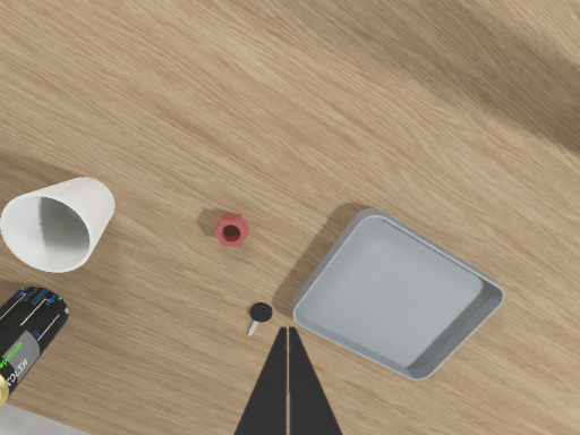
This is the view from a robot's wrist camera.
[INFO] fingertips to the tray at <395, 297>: 14.3 inches
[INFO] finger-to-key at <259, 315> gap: 13.7 inches
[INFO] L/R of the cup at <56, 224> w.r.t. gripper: left
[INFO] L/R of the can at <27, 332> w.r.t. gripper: left
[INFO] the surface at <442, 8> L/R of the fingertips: right
